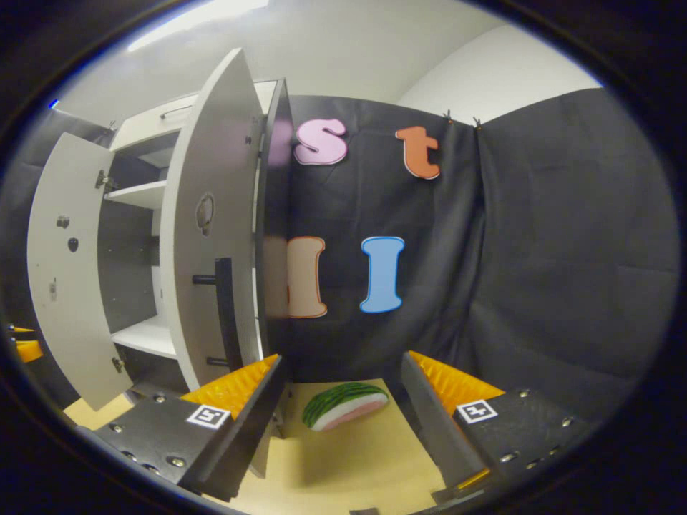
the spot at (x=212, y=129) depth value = 18.2 cm
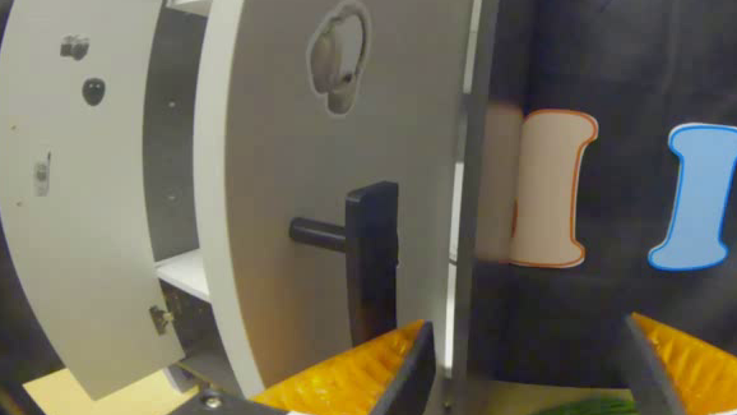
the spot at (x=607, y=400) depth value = 57.7 cm
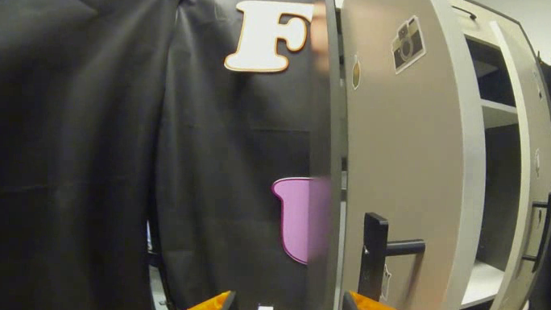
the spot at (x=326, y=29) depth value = 36.1 cm
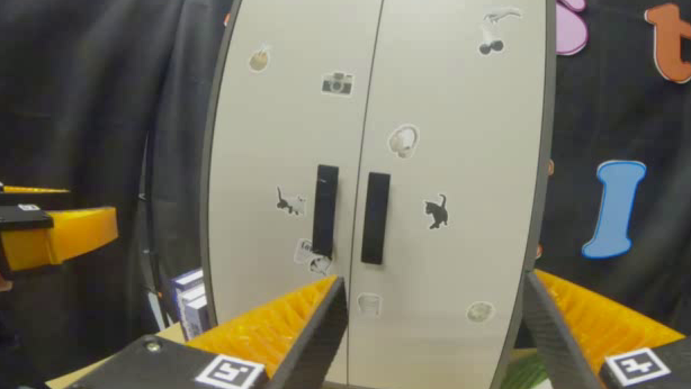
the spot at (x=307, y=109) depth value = 52.9 cm
